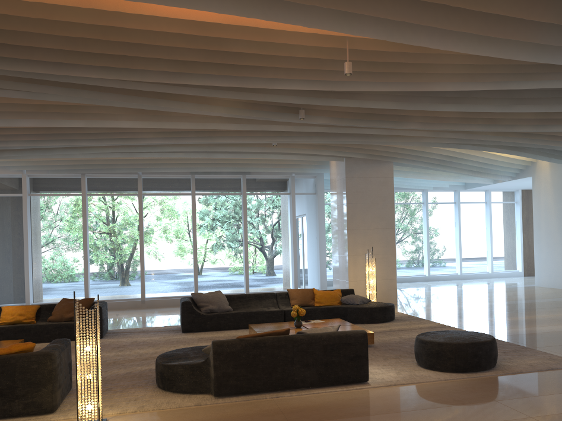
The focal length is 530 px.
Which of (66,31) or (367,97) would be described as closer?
(66,31)

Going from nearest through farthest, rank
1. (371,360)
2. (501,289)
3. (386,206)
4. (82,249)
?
(371,360) → (386,206) → (82,249) → (501,289)

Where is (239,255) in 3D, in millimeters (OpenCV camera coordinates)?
(-1153, 1268, 14666)

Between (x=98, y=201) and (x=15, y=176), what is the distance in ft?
6.64

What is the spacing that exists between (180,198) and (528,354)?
10.0 meters

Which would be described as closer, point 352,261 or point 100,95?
point 100,95

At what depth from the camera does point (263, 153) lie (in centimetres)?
1186

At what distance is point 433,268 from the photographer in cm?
2005

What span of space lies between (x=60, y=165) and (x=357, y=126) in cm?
791

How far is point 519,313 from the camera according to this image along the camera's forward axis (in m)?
10.4

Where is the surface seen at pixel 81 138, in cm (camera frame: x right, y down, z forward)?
(-363, -130, 986)

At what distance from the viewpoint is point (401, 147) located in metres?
12.6

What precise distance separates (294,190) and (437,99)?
24.2 ft

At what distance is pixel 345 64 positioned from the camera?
619cm

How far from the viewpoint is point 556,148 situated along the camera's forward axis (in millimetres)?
11619

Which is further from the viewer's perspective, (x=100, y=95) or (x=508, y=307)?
(x=508, y=307)

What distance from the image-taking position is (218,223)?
1461cm

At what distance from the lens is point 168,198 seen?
14.4 metres

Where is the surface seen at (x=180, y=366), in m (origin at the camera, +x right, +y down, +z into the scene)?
(-1.05, 1.62, 5.44)

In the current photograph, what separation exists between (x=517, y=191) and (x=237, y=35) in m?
18.0

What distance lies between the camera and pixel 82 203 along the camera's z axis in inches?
540

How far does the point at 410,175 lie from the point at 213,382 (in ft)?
40.3

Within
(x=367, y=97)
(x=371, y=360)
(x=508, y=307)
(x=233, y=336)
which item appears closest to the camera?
(x=371, y=360)
